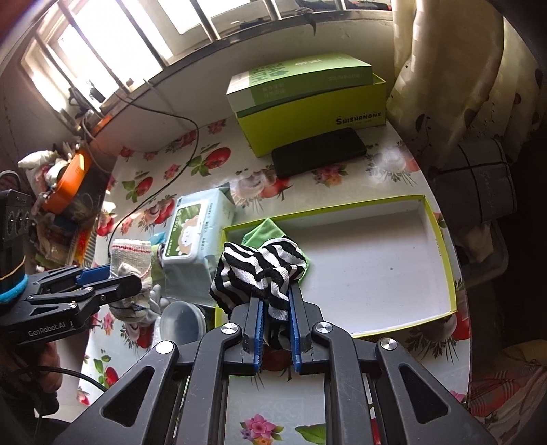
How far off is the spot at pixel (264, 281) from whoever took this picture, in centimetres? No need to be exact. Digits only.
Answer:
10
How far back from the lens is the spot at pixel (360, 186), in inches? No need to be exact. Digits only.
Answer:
12
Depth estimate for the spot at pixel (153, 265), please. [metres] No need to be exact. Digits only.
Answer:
0.30
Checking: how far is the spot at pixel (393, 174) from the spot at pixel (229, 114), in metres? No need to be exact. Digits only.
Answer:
0.43
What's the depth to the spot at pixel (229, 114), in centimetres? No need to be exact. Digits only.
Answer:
49
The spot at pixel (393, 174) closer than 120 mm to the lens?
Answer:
nope
